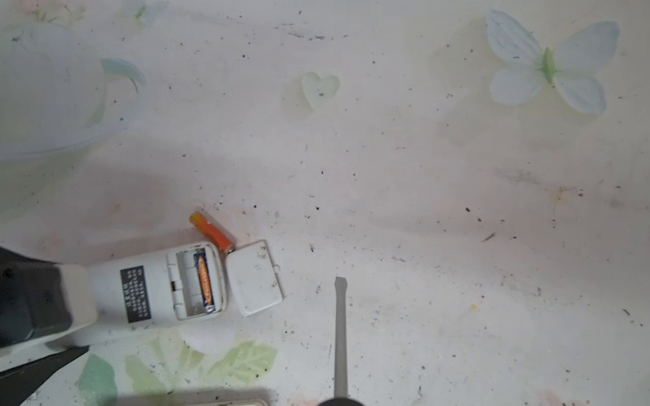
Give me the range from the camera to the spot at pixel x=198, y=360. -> 25.2 cm
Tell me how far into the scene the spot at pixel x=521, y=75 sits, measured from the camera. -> 29.4 cm
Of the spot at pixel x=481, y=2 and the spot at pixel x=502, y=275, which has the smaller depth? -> the spot at pixel x=502, y=275
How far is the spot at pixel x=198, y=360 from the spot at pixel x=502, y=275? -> 23.5 cm
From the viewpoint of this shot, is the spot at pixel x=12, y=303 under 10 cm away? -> no
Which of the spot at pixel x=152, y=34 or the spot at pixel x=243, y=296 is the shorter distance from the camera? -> the spot at pixel x=243, y=296
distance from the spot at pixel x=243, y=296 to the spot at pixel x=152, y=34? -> 25.6 cm
